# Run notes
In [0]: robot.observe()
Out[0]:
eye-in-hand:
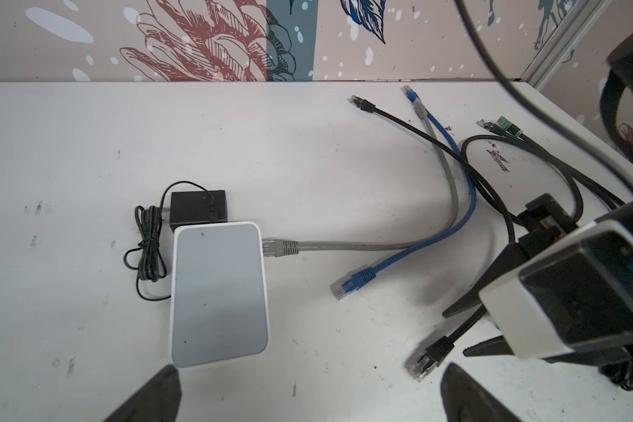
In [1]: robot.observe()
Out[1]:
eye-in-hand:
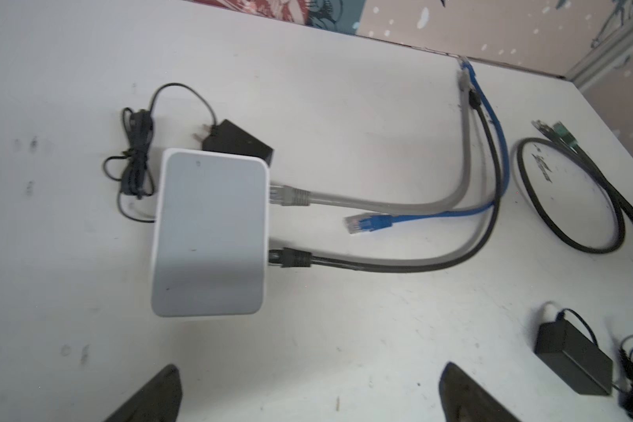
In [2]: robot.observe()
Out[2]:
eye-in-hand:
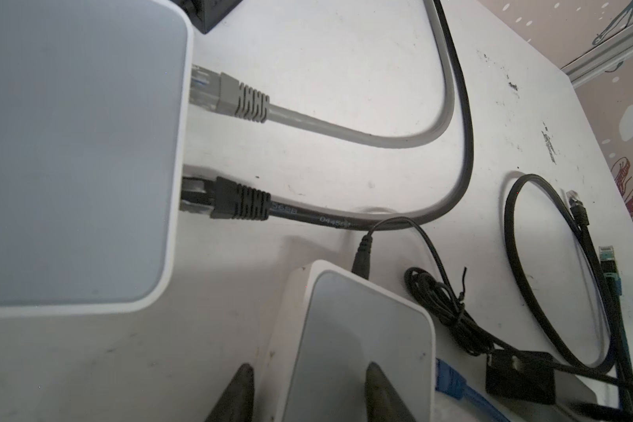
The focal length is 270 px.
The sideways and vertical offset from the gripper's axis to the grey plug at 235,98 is 29 millimetres to the left and 82 millimetres up.
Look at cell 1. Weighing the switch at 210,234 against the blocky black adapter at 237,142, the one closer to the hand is the switch.
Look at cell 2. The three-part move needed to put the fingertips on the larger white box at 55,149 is 66 millimetres to the left, 73 millimetres up and 10 millimetres forward.
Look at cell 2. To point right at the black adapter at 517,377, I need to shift 118 millimetres to the right and 50 millimetres down.
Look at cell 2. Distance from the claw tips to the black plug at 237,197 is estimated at 66 millimetres.
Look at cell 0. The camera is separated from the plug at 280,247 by 237 millimetres.
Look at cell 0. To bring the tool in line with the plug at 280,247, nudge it left.
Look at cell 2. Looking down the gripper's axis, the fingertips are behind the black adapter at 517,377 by 33 millimetres.
